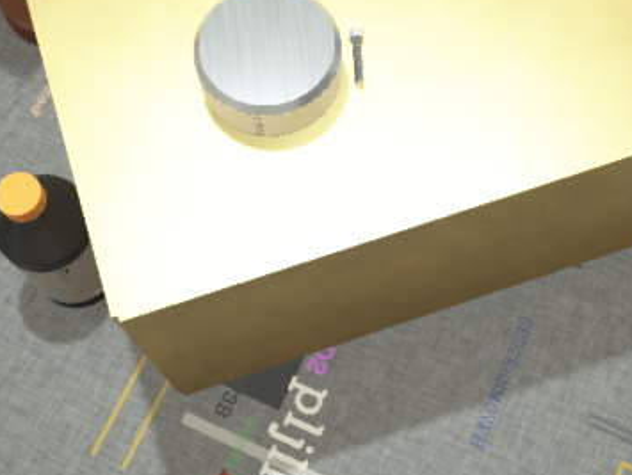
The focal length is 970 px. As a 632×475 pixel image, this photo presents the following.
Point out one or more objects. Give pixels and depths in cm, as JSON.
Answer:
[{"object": "can", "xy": [267, 59], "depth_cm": 54.5}, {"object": "bottle", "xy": [47, 237], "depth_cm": 65.7}]

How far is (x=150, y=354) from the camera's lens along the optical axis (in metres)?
0.611

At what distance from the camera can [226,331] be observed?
619mm

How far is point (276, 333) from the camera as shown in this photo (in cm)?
66.3

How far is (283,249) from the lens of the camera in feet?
1.785

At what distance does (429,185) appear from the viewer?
0.554 m

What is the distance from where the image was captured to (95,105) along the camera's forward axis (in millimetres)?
578

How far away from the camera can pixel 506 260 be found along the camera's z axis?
26.89 inches
